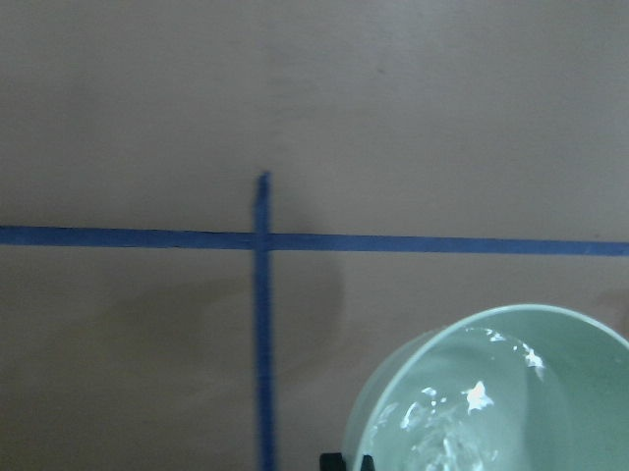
How far does the camera sit from the point at column 416, row 123? Answer in centimeters. Just the number.
29.4
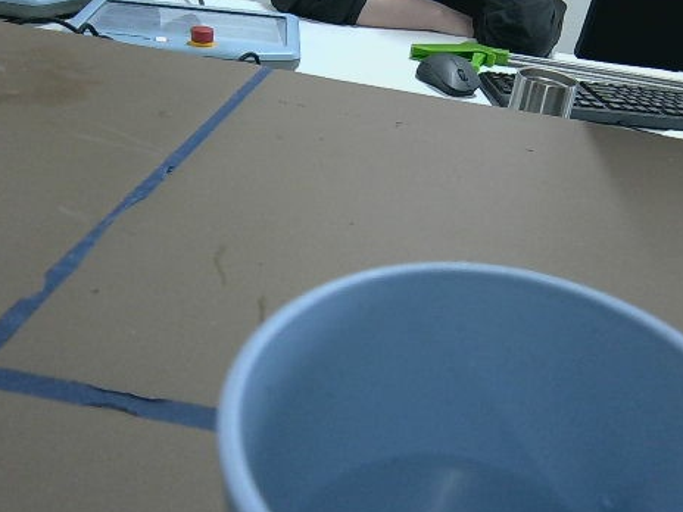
How far does the camera sit from the point at column 218, row 464? Answer in centimeters. Just the number.
22.9
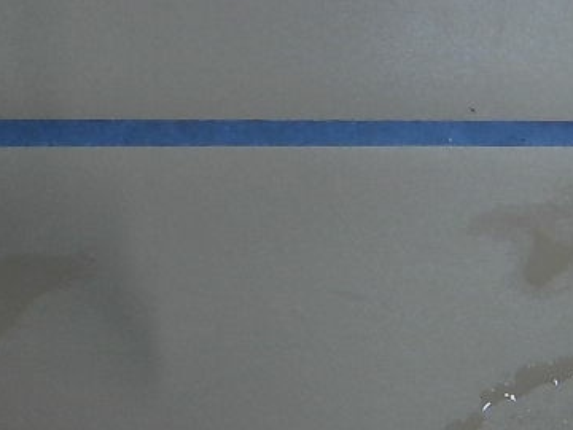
How far does the camera sit from the point at column 78, row 97? Answer in centimeters. Just the number.
27.5
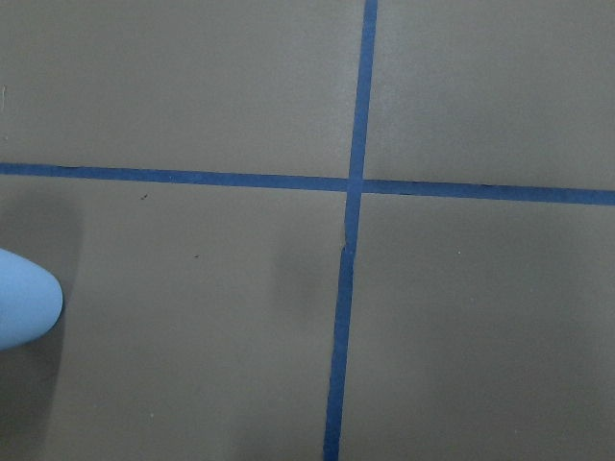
How far does the camera sit from the point at column 549, row 273? Answer in centimeters. Just the number.
28.3
